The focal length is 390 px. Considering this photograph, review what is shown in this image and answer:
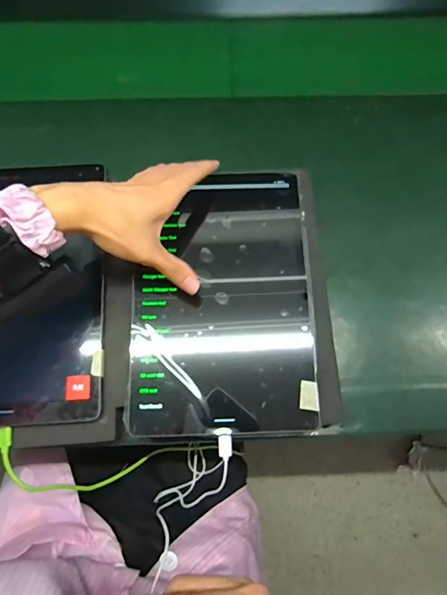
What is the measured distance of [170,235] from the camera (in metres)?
0.380

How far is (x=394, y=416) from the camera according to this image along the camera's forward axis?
0.373m

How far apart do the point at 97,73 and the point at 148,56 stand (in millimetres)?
67

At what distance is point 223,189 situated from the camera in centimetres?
39.3

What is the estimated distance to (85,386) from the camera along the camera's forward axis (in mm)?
342

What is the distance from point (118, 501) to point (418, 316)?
0.415m

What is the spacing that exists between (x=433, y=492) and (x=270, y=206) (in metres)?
0.993

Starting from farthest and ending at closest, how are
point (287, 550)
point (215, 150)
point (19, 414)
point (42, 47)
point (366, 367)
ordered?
point (287, 550)
point (42, 47)
point (215, 150)
point (366, 367)
point (19, 414)

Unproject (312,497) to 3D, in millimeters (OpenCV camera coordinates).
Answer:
(228, 516, 1002)

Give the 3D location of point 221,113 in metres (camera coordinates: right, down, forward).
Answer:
(-0.002, -0.218, 0.456)

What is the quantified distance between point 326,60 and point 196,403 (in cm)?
47.4

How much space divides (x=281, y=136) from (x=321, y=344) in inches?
9.63

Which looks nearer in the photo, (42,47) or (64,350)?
(64,350)

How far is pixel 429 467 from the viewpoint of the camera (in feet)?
3.415

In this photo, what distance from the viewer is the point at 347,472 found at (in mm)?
1005

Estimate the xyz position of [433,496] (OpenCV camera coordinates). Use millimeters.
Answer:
(546, 516, 1008)

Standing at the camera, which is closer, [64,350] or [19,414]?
[19,414]

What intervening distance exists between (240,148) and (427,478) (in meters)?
1.003

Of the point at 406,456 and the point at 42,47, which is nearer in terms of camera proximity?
the point at 42,47

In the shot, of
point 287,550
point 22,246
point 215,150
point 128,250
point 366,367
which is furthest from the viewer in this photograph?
point 287,550

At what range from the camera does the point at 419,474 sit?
1017 mm

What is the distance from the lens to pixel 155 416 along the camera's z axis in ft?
1.102

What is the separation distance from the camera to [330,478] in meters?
1.004
